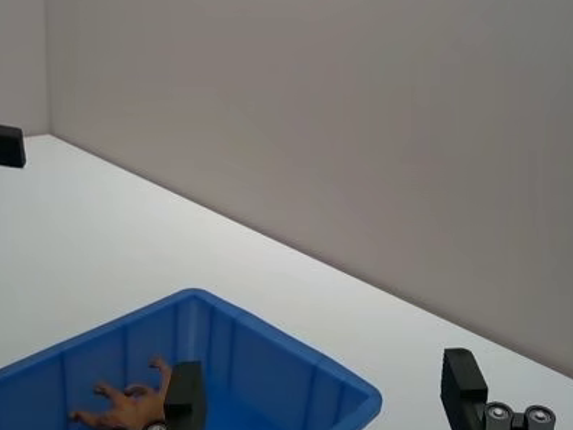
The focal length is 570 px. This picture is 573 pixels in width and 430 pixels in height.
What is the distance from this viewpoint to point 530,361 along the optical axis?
1.705ft

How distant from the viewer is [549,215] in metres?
0.50

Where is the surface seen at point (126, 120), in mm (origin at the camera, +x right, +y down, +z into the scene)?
(-233, -137, 844)

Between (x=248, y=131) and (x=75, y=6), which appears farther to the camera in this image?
(x=75, y=6)

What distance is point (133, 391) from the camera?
0.41 m

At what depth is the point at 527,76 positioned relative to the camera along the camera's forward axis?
474 mm

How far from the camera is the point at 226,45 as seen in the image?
2.233 ft

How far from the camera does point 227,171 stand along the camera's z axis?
2.432ft

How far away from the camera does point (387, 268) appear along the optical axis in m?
0.62

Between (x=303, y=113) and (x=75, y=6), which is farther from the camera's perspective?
(x=75, y=6)

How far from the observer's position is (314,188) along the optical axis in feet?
2.16

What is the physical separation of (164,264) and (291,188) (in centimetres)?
17.3

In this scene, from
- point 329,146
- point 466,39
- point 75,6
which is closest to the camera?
point 466,39

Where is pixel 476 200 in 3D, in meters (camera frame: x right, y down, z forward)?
(0.181, -0.014, 0.536)

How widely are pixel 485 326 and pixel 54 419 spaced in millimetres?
404

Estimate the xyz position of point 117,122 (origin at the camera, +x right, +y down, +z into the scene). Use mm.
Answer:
(-250, -138, 858)

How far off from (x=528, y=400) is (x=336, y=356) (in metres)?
0.17

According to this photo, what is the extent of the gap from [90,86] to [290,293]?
49.8 centimetres

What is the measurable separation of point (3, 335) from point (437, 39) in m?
0.46

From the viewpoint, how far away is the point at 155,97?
78.8 cm

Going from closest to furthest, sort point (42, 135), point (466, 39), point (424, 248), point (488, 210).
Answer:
1. point (466, 39)
2. point (488, 210)
3. point (424, 248)
4. point (42, 135)

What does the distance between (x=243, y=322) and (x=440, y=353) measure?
211 mm

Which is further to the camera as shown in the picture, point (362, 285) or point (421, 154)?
point (362, 285)
